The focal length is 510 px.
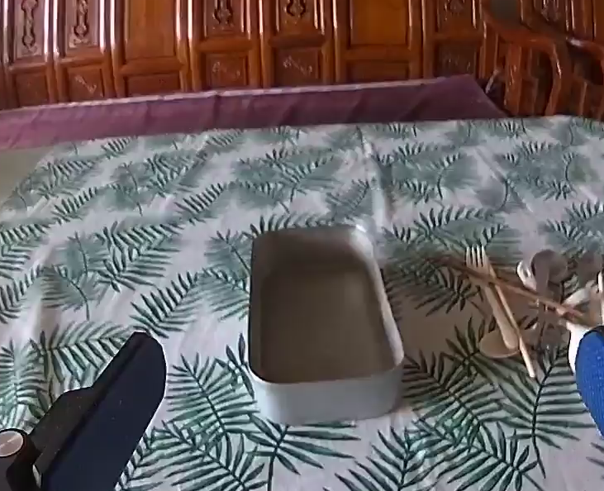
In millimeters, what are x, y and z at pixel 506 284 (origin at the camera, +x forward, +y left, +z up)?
(506, -214, -45)

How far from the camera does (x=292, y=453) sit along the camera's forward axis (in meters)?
0.375

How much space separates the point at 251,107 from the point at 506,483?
1160mm

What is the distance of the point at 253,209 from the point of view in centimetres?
67.6

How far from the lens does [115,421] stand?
0.097 meters

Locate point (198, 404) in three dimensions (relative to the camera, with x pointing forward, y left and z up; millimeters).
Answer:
(419, 91, -137)

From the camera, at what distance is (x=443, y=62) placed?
1436 mm

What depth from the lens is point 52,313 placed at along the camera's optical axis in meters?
0.519

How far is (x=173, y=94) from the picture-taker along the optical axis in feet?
4.856

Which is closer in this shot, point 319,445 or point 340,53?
point 319,445

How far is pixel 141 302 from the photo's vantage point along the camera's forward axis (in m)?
0.531

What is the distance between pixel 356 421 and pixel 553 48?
89.3 cm

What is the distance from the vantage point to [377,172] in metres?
0.743

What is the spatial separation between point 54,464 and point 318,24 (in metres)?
1.506

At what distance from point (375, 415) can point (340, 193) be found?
0.371m

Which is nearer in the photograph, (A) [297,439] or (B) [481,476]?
(B) [481,476]

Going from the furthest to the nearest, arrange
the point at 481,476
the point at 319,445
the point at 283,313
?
the point at 283,313 > the point at 319,445 > the point at 481,476
